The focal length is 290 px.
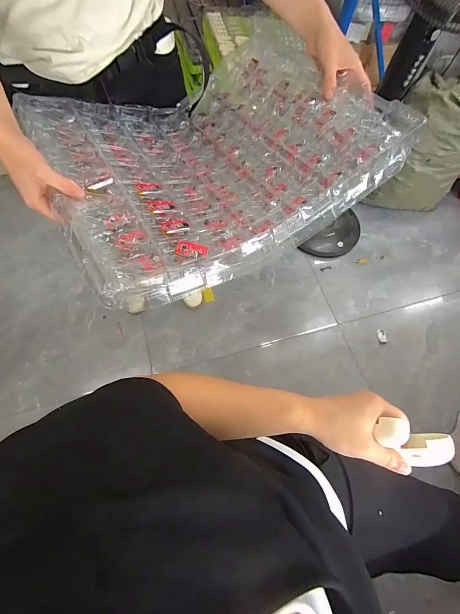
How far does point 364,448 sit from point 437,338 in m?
1.202

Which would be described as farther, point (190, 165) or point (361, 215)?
point (361, 215)

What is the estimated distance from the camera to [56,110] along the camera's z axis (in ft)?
1.495

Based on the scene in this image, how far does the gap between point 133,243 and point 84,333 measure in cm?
96.3

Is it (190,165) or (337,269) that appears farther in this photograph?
(337,269)

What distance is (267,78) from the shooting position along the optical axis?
1.709 feet

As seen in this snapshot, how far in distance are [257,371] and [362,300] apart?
0.587m

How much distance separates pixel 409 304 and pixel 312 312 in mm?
452

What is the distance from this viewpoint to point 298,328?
49.34 inches

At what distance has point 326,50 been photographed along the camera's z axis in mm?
443

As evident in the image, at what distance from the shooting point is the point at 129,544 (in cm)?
13.0

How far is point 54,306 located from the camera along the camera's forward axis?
1188 mm

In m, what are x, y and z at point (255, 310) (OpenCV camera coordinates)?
(0.109, 0.017, 1.249)

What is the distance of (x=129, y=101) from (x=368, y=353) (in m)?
1.167

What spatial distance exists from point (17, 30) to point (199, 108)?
0.928 ft

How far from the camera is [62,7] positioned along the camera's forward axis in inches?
15.25

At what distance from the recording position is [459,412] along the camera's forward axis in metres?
1.111

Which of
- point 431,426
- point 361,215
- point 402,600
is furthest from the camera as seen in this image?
point 361,215

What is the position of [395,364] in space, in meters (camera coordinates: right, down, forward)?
(0.657, 0.231, 1.161)

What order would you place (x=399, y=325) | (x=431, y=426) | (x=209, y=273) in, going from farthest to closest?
(x=399, y=325), (x=431, y=426), (x=209, y=273)

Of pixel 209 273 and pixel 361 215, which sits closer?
pixel 209 273

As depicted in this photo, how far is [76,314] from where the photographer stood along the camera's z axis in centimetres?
119.4

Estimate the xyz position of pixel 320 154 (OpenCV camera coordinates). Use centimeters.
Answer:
(14.0, -23.6, 45.1)
